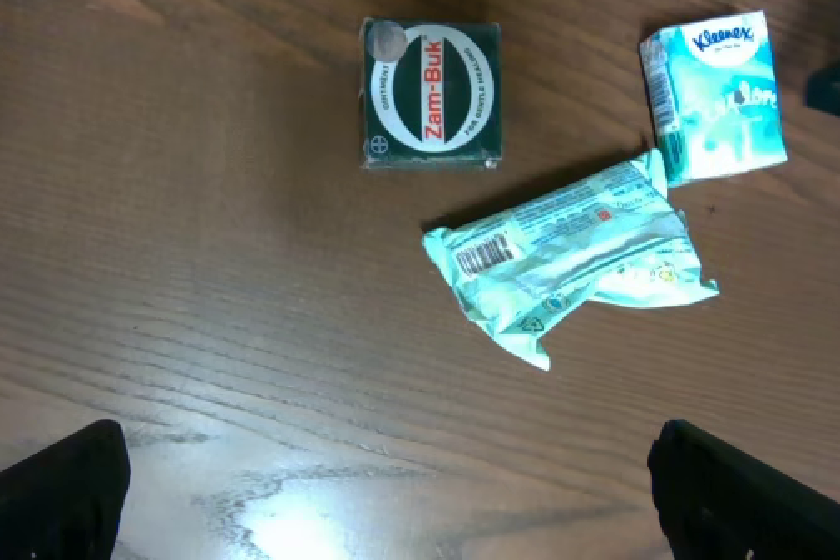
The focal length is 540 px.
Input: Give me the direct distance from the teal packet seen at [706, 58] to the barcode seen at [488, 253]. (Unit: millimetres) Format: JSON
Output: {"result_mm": 142}
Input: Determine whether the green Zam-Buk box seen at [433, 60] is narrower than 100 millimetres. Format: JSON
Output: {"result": true}
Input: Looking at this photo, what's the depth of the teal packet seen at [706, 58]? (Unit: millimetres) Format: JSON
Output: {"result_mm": 256}
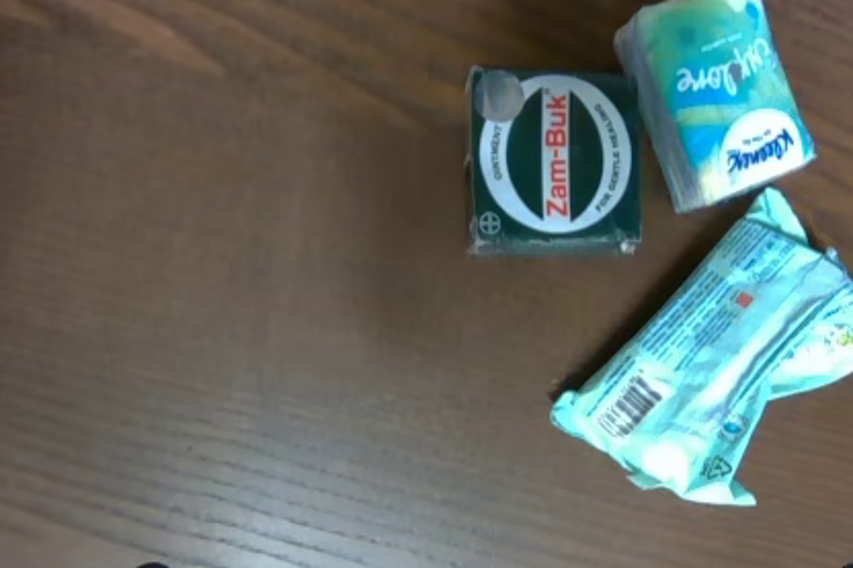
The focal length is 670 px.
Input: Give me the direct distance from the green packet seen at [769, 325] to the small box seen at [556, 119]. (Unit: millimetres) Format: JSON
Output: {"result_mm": 107}
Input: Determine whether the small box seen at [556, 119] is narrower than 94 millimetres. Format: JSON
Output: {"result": true}
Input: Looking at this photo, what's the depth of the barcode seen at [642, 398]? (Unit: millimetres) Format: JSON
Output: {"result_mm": 244}
